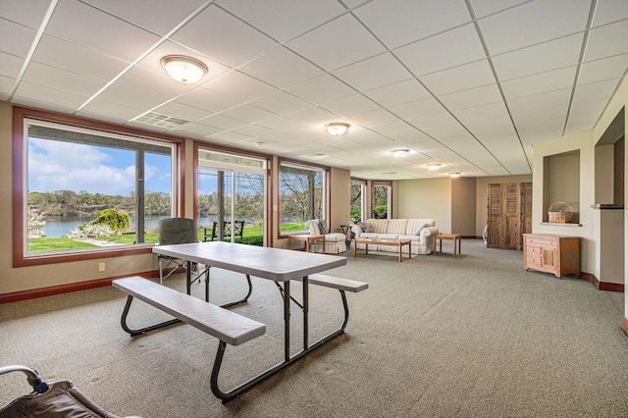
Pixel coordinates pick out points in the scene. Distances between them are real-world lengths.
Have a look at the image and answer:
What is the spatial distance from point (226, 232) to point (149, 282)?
3407 mm

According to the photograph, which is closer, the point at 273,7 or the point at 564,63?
the point at 273,7

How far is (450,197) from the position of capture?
11.4 meters

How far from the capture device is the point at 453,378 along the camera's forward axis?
2061mm

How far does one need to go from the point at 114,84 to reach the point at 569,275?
7.26 meters

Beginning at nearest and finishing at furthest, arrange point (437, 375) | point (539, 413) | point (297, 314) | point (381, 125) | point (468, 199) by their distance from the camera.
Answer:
point (539, 413), point (437, 375), point (297, 314), point (381, 125), point (468, 199)

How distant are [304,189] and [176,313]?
657 cm

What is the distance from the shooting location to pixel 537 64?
2.61 m

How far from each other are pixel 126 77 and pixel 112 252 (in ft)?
9.51

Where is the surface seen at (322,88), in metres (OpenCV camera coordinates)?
(0.09, -1.28, 3.17)

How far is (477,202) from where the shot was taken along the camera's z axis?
1168 cm

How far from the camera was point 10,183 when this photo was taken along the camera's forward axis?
3732mm

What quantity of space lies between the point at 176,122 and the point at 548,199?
22.6ft

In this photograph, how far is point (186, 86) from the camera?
10.4 feet

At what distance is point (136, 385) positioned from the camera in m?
1.99

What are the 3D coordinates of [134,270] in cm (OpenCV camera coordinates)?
(-291, 100, 485)

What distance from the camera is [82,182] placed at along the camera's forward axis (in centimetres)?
449

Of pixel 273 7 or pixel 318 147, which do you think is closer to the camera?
pixel 273 7

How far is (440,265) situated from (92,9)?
6.36m

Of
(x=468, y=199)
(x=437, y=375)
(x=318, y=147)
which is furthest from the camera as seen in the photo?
(x=468, y=199)

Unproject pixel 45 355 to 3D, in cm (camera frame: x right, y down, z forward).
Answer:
(-214, 117, 238)

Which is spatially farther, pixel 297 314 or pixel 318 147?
pixel 318 147

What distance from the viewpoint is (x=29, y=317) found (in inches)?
126
